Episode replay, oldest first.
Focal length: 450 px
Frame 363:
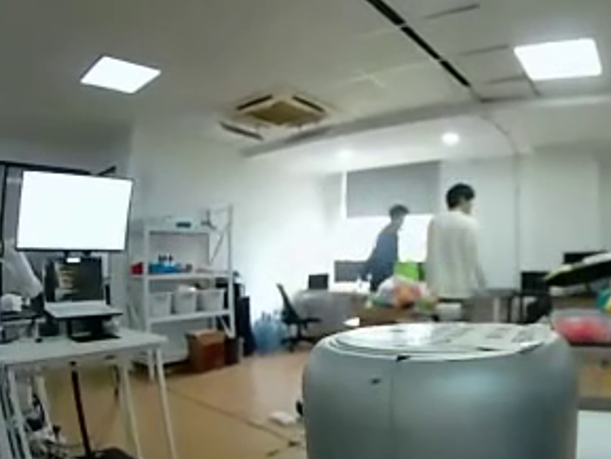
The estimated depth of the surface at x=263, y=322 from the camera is 540 centimeters.
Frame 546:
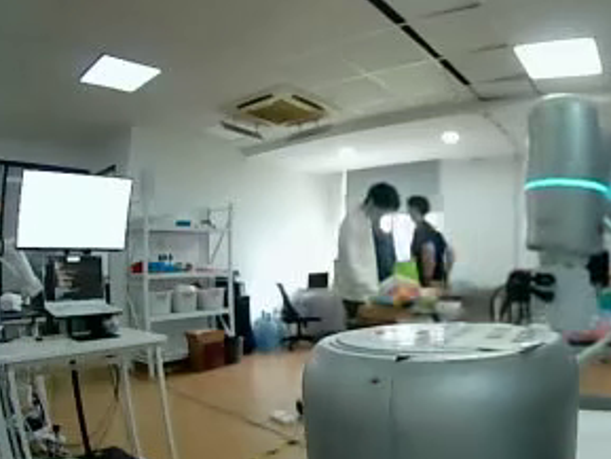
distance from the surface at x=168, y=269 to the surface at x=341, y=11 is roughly 296 centimeters
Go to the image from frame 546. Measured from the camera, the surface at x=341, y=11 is 266 centimeters away.
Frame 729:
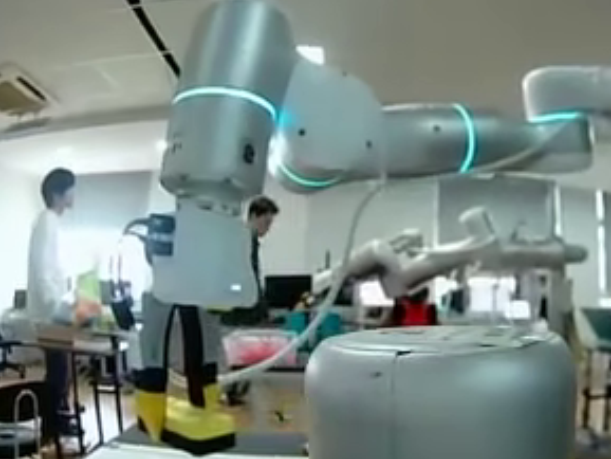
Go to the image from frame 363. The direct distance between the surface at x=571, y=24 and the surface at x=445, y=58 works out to 103 centimeters.
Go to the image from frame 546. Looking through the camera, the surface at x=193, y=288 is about 469 centimeters away.
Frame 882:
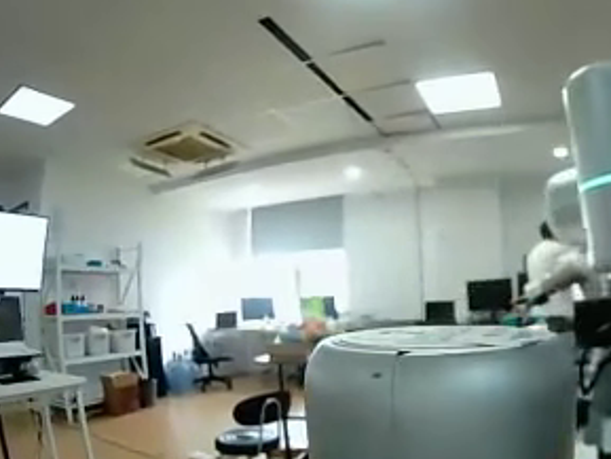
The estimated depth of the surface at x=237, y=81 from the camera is 322 centimeters.
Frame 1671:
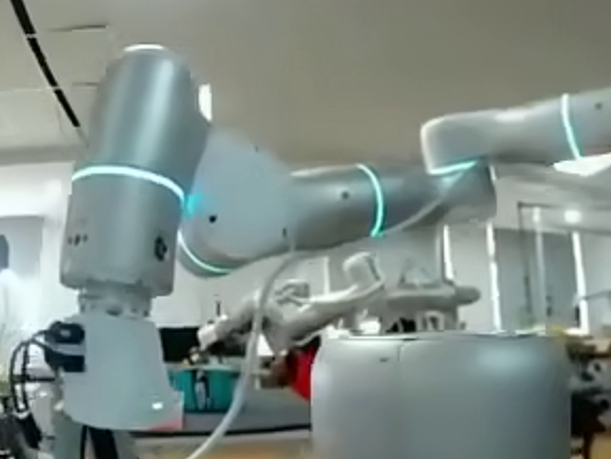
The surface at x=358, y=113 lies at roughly 328 centimeters from the camera.
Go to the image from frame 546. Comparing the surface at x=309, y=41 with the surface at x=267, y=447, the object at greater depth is the surface at x=309, y=41.
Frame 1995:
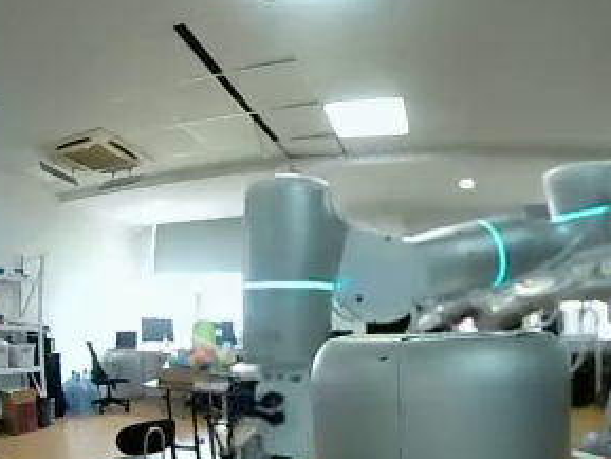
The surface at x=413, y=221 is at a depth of 507 centimeters.
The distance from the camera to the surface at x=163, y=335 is 537 centimeters.
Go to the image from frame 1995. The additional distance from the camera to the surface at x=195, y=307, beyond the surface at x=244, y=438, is 498 centimeters.
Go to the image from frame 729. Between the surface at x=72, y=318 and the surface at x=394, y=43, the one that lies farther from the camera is the surface at x=394, y=43.
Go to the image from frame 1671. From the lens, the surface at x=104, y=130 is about 32 centimeters away.
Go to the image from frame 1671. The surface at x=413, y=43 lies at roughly 245 centimeters from the camera.
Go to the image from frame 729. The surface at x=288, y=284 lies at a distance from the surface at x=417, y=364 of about 462 centimeters.
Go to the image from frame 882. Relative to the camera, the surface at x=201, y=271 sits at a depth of 591 centimeters.
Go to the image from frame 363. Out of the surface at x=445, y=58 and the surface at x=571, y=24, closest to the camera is the surface at x=571, y=24.
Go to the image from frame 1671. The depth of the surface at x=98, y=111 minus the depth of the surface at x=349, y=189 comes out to -20 centimeters.
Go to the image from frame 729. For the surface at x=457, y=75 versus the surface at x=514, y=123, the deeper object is the surface at x=457, y=75.
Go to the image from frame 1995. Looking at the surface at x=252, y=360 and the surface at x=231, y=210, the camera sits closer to the surface at x=252, y=360.
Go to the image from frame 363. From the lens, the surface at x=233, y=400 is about 336 centimeters away.
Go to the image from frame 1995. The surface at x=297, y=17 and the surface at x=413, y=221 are 324 centimeters apart.
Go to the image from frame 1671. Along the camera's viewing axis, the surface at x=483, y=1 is 201 centimeters out.
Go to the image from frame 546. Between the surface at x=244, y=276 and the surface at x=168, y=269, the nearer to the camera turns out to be the surface at x=168, y=269.
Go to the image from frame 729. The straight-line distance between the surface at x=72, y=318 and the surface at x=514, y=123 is 206 centimeters.
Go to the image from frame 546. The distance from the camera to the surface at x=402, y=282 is 239 centimeters.
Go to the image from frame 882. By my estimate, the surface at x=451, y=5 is 226 centimeters from the camera.
